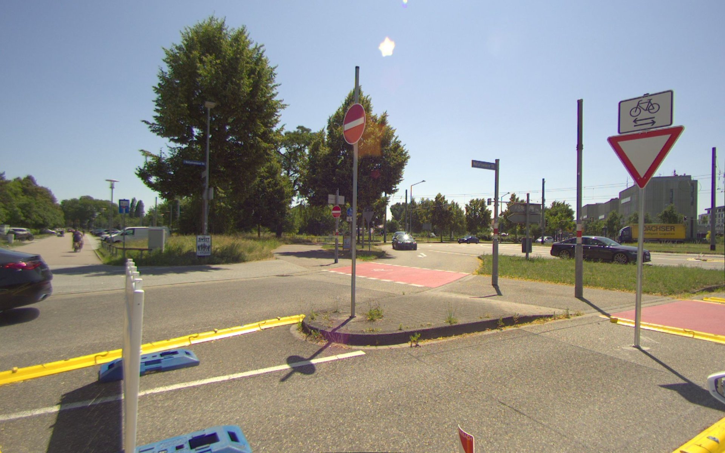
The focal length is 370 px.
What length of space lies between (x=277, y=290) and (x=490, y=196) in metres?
51.5

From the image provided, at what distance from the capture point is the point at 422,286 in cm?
989

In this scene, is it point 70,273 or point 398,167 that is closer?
point 70,273

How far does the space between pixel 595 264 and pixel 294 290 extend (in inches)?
496

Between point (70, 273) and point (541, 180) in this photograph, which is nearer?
point (70, 273)

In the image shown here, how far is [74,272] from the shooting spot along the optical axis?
6188 millimetres

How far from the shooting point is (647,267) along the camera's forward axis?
13.5 meters

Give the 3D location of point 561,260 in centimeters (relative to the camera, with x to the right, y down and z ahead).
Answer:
(929, 140, 1759)

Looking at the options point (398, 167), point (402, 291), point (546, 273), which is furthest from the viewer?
point (398, 167)

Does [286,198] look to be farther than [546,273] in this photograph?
Yes

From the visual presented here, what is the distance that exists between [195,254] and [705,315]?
16922mm

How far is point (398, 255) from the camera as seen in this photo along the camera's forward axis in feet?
73.8

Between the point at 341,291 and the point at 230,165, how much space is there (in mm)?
14186

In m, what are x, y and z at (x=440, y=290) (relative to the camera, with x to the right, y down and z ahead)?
(1.76, 1.39, 8.72)

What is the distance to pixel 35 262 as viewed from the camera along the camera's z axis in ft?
19.3

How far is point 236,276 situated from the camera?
1202cm

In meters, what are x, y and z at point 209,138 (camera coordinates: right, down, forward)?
(-7.08, -3.98, 16.92)

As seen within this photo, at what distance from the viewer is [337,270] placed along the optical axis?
14071mm

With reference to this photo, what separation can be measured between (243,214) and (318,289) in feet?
96.1

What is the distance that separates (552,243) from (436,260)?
28.8 ft

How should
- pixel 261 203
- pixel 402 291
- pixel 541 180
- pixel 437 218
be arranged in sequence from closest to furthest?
pixel 402 291 < pixel 261 203 < pixel 541 180 < pixel 437 218

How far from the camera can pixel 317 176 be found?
26702 millimetres

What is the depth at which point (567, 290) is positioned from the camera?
9.50 m
